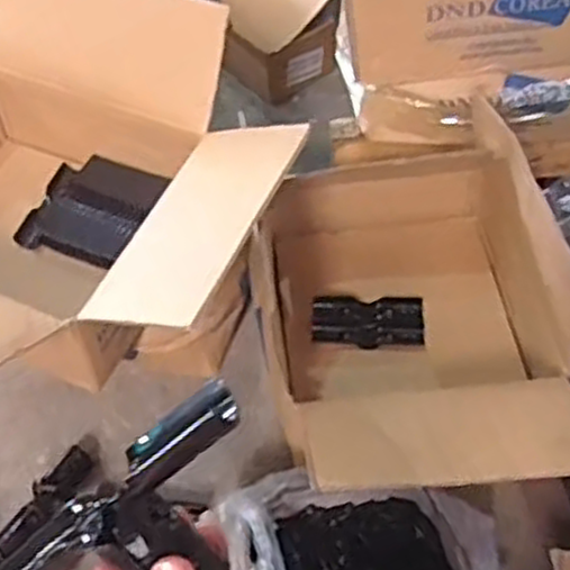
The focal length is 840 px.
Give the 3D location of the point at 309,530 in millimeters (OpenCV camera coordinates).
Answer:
(24, 243, 854)

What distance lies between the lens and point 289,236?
3.451 feet

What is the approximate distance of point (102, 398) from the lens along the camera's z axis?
100.9 centimetres

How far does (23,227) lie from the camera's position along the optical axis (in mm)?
981

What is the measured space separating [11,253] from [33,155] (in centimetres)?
15.2

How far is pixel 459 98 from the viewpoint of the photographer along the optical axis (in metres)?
0.920

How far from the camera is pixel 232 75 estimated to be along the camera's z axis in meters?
1.295

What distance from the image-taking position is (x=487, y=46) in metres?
0.879

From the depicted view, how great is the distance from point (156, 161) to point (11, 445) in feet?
1.201

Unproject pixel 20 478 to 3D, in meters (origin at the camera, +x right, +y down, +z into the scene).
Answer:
(-0.293, 0.213, 0.935)

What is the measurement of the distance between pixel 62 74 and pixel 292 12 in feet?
1.390

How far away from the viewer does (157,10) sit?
0.879 metres

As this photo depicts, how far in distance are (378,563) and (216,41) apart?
56.0cm

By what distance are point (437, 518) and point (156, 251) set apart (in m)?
0.375

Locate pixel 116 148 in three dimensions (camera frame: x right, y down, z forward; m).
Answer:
(-0.203, -0.164, 0.996)

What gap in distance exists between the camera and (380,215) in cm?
110.4

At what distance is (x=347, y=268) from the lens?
108.1 cm

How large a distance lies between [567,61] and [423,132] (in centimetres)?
17.6
